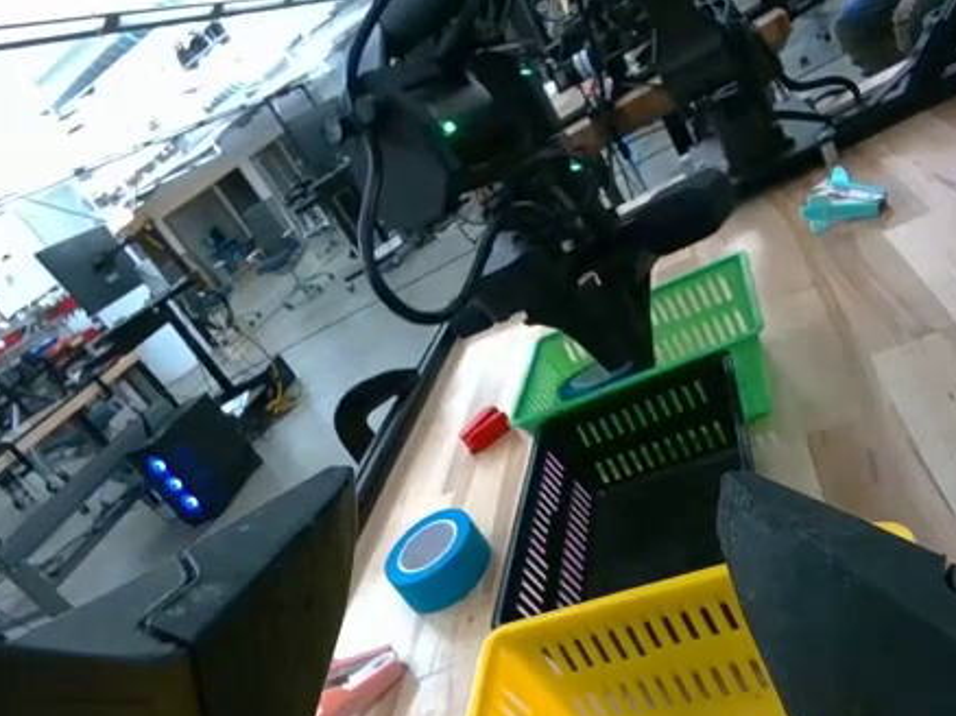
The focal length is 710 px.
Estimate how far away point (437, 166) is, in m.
0.34
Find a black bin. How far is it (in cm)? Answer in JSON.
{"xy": [634, 459], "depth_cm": 40.1}
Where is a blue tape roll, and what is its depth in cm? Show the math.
Location: (439, 557)
Opposite edges: (402, 597), (472, 527)
Apparent size = sqrt((472 - 402)**2 + (597 - 527)**2) = 99 px
Physical size ~ 5.6 cm
Distance = focal length * physical size / apparent size = 710 * 5.6 / 99 = 40.2 cm
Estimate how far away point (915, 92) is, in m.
0.64
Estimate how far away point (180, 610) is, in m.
0.06
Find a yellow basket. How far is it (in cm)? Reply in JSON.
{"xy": [623, 690], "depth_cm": 27.1}
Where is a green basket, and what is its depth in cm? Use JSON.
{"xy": [706, 313], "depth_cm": 46.1}
